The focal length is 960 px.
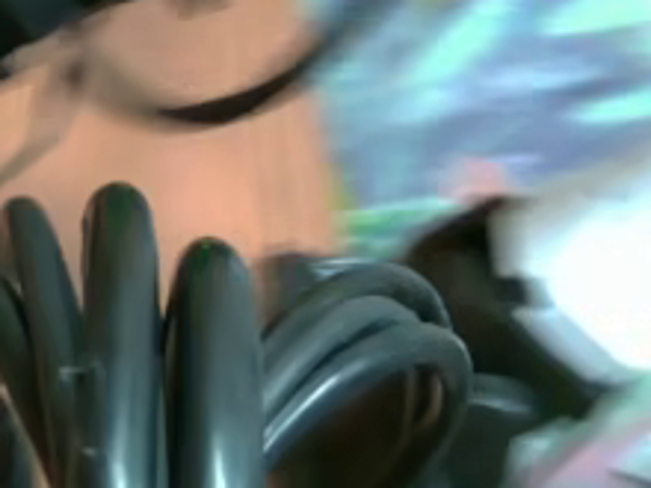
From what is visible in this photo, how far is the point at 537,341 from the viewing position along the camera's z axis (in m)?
0.340

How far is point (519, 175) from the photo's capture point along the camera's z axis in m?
1.071

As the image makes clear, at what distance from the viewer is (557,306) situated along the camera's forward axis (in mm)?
333

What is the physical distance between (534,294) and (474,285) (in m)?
0.025

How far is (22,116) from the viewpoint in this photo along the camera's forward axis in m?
0.524

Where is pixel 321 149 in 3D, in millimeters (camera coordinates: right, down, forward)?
(-6, -64, 666)

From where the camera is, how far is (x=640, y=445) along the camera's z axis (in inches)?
56.41

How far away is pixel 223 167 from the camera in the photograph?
594 millimetres

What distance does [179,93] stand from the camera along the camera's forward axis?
2.033ft

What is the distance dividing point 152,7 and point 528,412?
429 millimetres

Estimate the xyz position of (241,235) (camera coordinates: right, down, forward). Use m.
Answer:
(-0.051, -0.005, 0.562)

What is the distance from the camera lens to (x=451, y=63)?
3.203 ft

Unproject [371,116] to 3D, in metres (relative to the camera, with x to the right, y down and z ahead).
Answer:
(0.042, -0.130, 1.014)

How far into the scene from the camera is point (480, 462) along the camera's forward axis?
1.190 ft

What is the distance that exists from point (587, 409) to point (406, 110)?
0.678 meters
